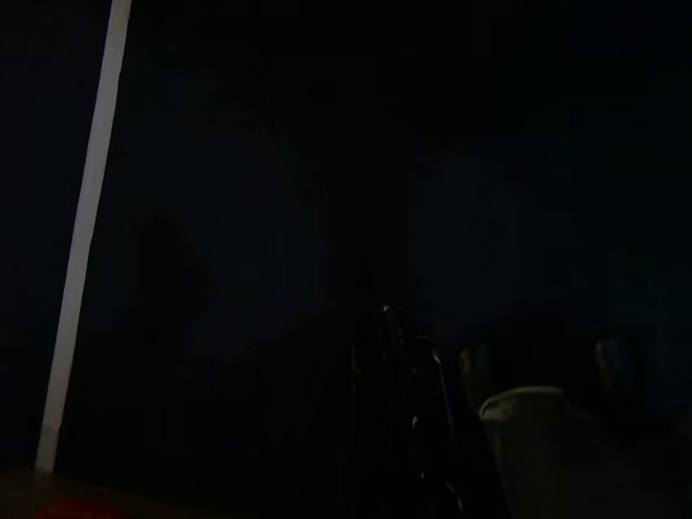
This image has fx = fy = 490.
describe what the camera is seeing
A very dark scene with a pale, slightly tilted strip running down the left, some glossy black shapes and a dull greyish rounded object at lower right, and a bit of red at the bottom left.
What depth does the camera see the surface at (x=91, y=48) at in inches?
26.1 inches.
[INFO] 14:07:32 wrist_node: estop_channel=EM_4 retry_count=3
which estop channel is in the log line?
The estop channel is EM_4.
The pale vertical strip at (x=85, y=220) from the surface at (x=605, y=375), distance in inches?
The distance is about 27.1 inches.
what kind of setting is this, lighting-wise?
Very dark, mostly black surroundings
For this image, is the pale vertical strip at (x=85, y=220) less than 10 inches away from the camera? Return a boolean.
false
